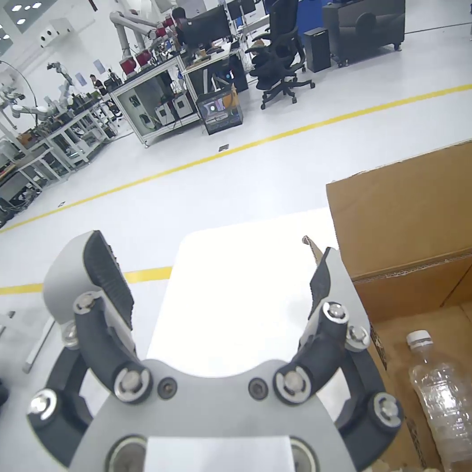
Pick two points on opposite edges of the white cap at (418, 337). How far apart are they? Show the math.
Real size ≈ 3.1 cm
Endpoints: (406, 340), (430, 336)
Size in the image = √((430 - 406)² + (340 - 336)²) = 24 px
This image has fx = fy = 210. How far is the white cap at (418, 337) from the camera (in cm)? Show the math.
Depth = focal length · real size / size in the image = 210 · 3.1 / 24 = 27.1 cm
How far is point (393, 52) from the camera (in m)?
2.448
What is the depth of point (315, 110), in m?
2.146
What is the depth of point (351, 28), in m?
2.316
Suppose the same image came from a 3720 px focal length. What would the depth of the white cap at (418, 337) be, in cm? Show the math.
Depth = focal length · real size / size in the image = 3720 · 3.1 / 24 = 480.5 cm
